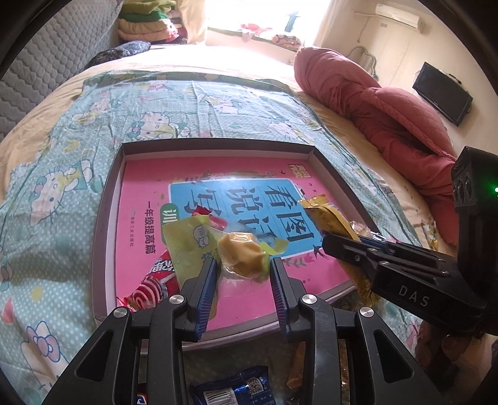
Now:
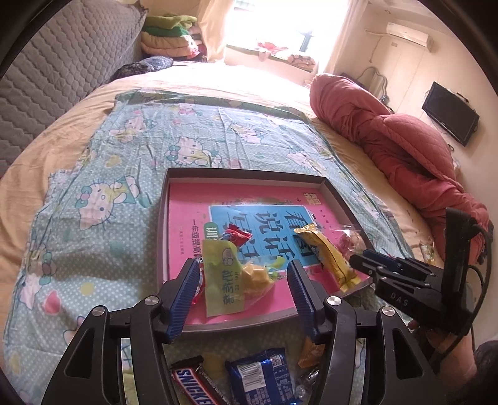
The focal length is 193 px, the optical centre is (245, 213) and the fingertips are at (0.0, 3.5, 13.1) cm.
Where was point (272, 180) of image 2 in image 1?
[250, 150]
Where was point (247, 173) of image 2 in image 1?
[217, 142]
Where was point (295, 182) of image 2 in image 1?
[278, 151]
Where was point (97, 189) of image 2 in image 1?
[51, 179]
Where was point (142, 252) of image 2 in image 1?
[87, 246]
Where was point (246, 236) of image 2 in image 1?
[214, 218]
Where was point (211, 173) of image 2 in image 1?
[174, 146]
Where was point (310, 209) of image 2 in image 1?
[297, 183]
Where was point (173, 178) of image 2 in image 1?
[130, 154]
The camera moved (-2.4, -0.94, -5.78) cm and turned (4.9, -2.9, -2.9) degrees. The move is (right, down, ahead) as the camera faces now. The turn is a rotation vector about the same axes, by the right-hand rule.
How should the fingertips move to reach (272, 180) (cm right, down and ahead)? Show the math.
Match in image 1: (250, 150)
Lens distortion: too large to triangulate
Depth by eye: about 33.5 cm
Right of the camera: about 4.9 cm
Down from the camera: about -5.8 cm
From the fingertips = (right, down, depth) - fingertips = (4.9, -5.8, 33.5) - (0.0, 3.5, 13.1) = (4.9, -9.3, 20.4) cm
Between the fingers? no
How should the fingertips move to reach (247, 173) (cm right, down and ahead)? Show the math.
Match in image 1: (217, 142)
Lens distortion: too large to triangulate
Depth by eye: about 31.1 cm
Right of the camera: about 0.3 cm
Down from the camera: about -6.6 cm
From the fingertips = (right, down, depth) - fingertips = (0.3, -6.6, 31.1) - (0.0, 3.5, 13.1) = (0.3, -10.1, 18.0) cm
Between the fingers? no
